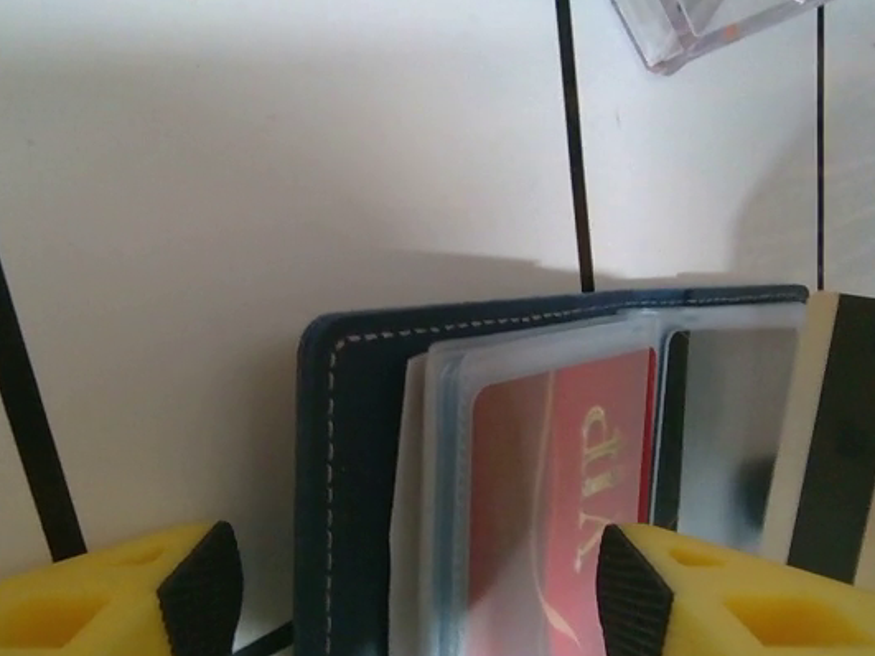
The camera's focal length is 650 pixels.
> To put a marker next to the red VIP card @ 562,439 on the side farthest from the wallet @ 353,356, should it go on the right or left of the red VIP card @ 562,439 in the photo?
right
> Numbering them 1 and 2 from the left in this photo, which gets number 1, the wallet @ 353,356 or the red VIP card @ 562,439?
the wallet
